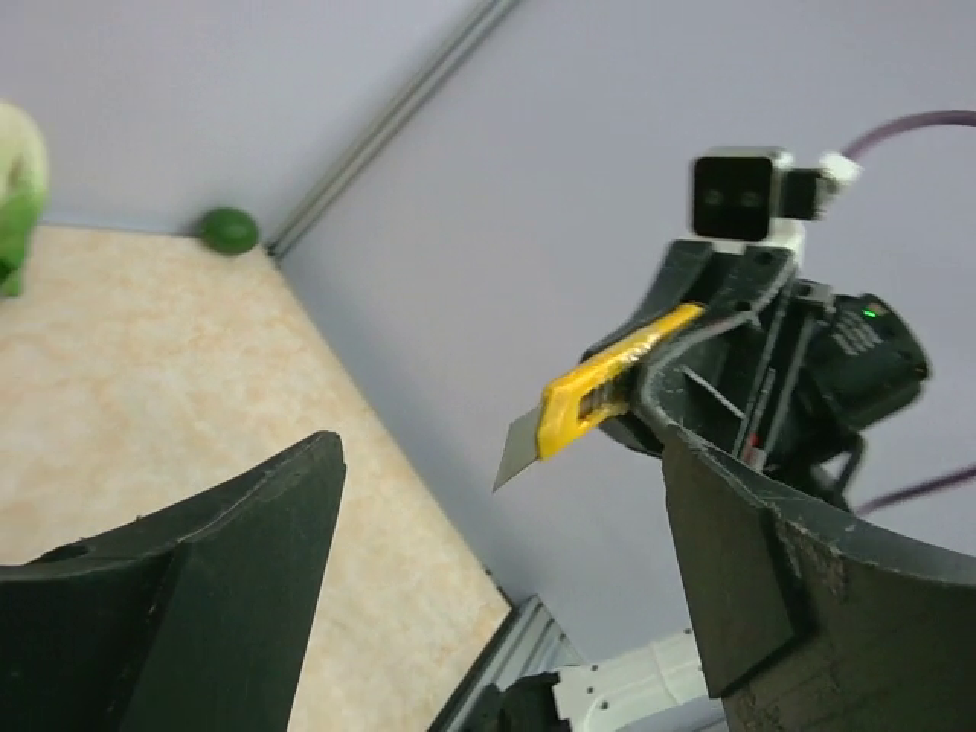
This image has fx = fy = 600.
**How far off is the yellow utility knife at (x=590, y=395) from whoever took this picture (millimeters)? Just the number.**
191

